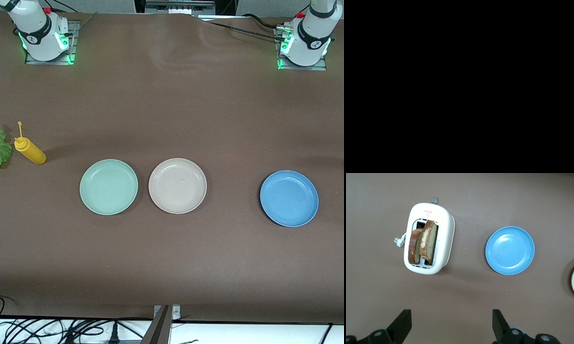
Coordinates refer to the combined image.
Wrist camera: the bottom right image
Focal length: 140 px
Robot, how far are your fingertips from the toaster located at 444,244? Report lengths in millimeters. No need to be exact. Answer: 292mm
